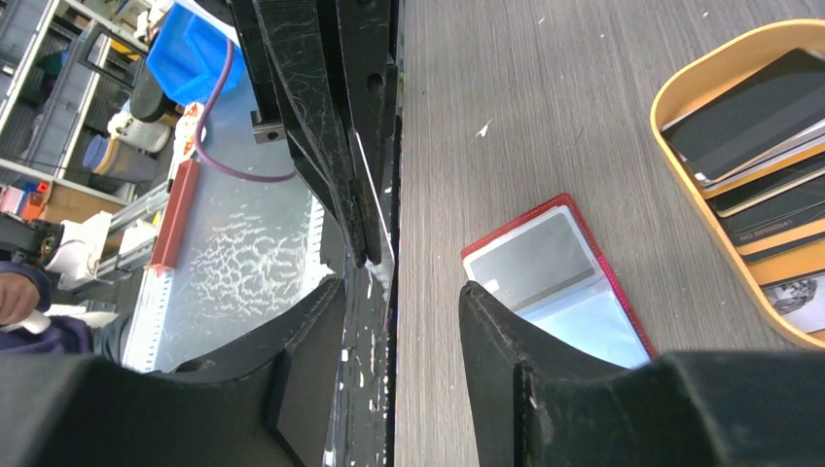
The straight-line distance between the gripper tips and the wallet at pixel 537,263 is 19.8 centimetres.
